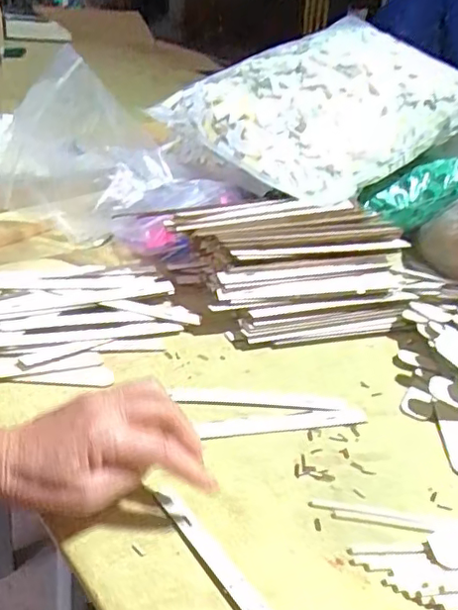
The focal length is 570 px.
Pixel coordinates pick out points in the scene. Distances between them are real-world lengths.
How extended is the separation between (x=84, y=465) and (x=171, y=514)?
89mm

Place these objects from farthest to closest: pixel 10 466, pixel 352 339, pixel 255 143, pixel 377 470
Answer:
pixel 255 143, pixel 352 339, pixel 377 470, pixel 10 466

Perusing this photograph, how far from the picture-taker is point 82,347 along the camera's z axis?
521 mm

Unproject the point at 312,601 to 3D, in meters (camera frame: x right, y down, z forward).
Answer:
(0.054, 0.187, 0.345)

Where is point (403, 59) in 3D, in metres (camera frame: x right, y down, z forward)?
(0.204, -0.285, 0.760)

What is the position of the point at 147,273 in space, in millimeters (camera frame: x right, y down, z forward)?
(-90, -33, 638)

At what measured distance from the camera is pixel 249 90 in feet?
2.347

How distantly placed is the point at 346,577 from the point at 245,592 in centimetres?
7.3

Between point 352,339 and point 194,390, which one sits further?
point 352,339

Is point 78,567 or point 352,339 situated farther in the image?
point 352,339

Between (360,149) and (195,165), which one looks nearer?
(360,149)

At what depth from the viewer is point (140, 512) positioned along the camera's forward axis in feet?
1.244

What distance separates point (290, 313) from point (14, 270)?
0.291 metres

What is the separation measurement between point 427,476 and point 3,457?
1.075 feet

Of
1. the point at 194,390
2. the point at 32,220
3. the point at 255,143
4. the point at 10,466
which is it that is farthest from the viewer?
the point at 32,220

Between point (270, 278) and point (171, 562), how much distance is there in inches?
12.67

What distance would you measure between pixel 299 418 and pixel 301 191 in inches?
11.45

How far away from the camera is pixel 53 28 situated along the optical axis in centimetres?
173.1

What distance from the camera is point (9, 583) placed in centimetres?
101.3

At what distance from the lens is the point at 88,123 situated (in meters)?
0.614

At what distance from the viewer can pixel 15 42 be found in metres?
1.793

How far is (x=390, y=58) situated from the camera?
0.752 meters

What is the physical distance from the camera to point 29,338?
511mm
